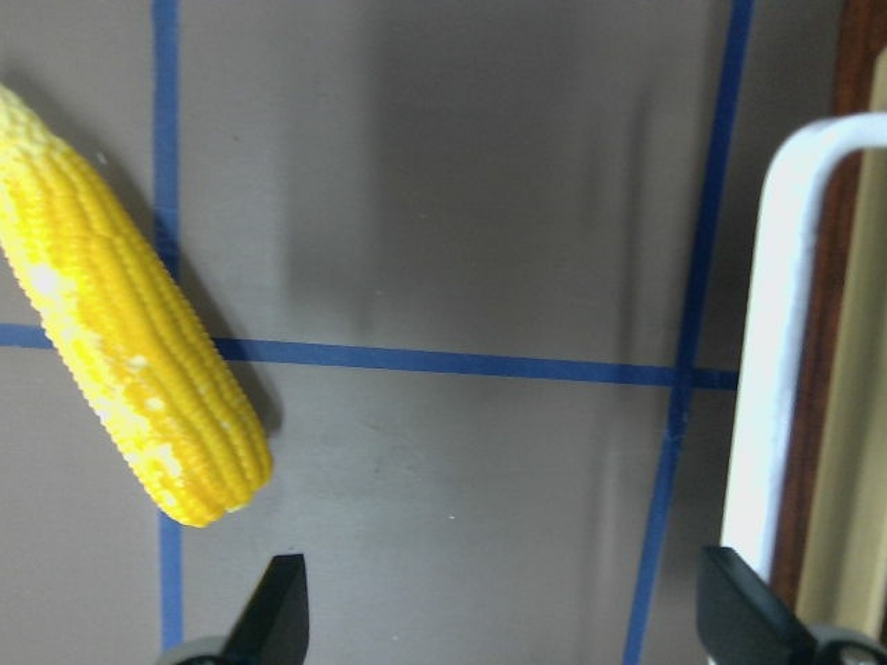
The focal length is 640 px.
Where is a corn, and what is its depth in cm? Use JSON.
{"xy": [146, 366], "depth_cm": 24.5}
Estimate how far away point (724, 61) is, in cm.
25.6
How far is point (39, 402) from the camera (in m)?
0.266
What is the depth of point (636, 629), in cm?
31.2
